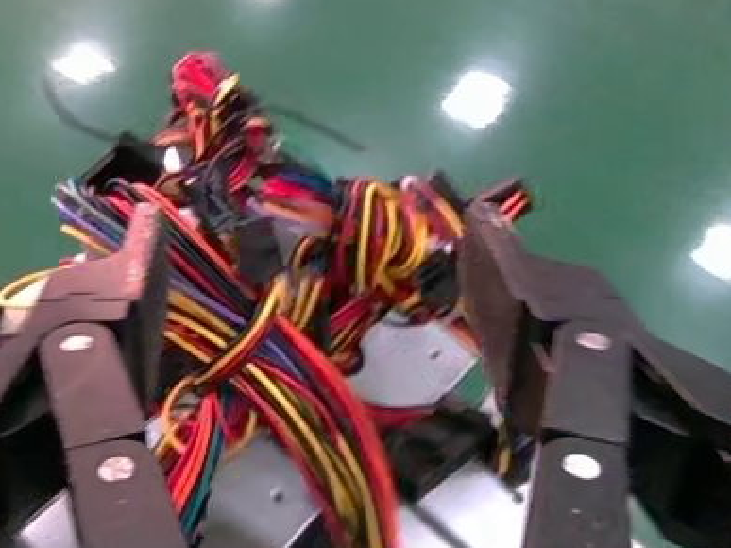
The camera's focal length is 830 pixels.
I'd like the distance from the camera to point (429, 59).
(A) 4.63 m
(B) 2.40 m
(B) 2.40 m

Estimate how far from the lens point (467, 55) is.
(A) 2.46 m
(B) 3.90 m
(A) 2.46 m

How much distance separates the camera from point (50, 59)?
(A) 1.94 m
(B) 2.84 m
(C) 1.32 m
(A) 1.94 m

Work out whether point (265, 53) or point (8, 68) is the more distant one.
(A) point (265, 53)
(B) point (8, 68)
(A) point (265, 53)

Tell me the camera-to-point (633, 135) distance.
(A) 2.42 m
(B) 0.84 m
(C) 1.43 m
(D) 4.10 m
(A) 2.42 m

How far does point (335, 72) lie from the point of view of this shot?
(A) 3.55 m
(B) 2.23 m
(B) 2.23 m

